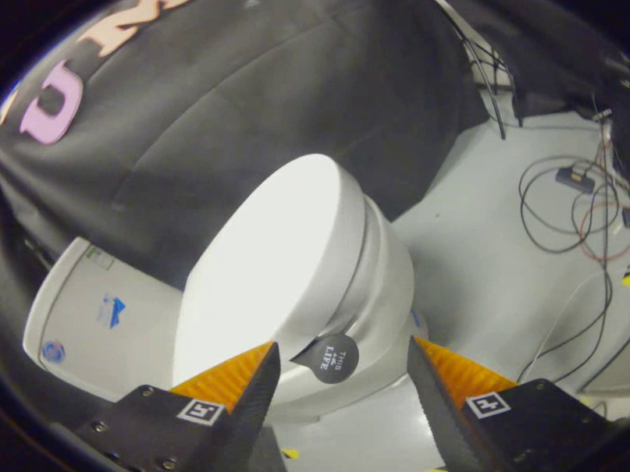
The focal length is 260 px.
* **floor pixel:** x=493, y=256
* **viewer distance to the spot at x=485, y=157 (m):** 0.532
* **the spot at x=501, y=166 camera range (m):** 0.477
